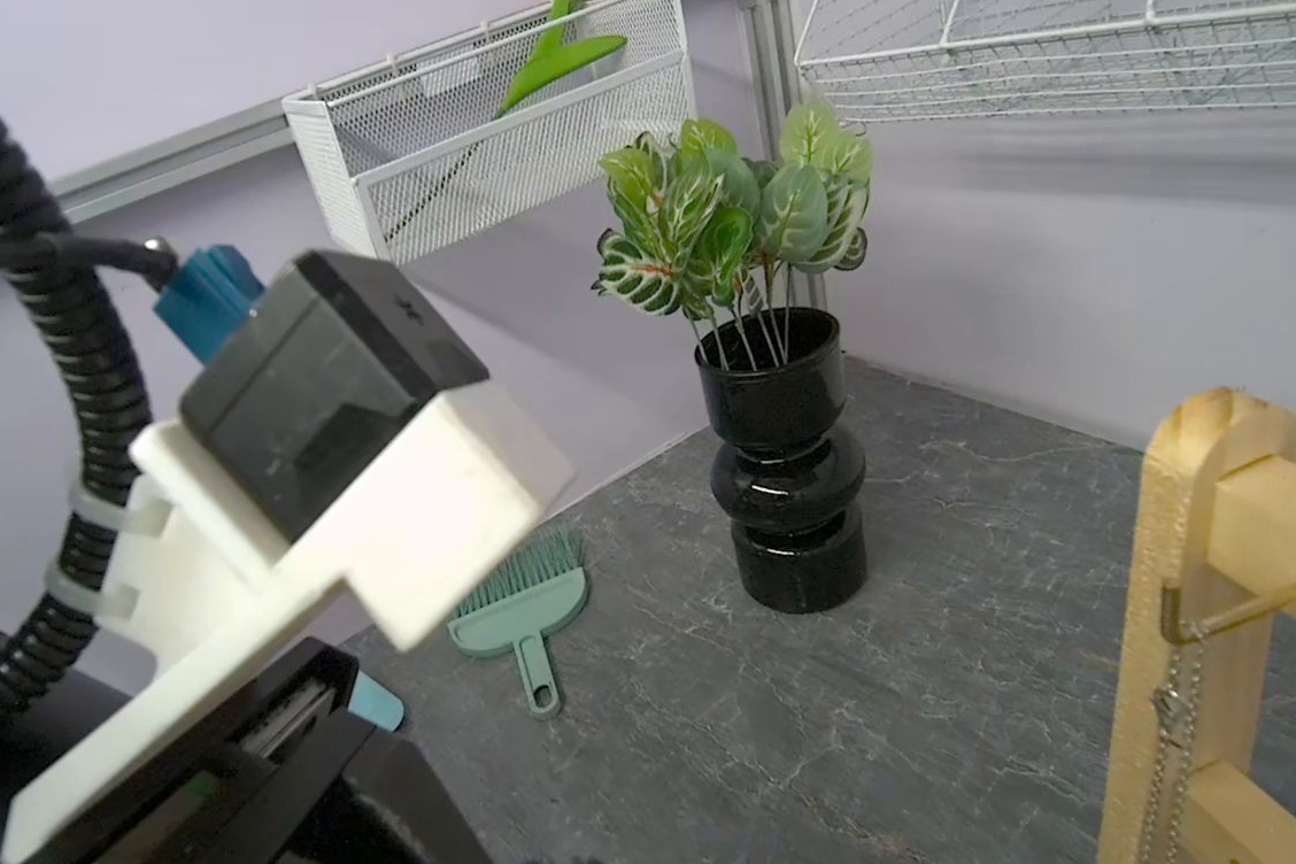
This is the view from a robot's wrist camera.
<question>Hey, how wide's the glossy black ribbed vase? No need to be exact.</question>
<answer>Roughly 98mm.</answer>
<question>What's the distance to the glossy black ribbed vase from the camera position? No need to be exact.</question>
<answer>Roughly 498mm.</answer>
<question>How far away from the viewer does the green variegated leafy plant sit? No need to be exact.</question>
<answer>Roughly 426mm.</answer>
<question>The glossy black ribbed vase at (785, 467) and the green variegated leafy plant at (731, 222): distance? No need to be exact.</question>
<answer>Roughly 153mm.</answer>
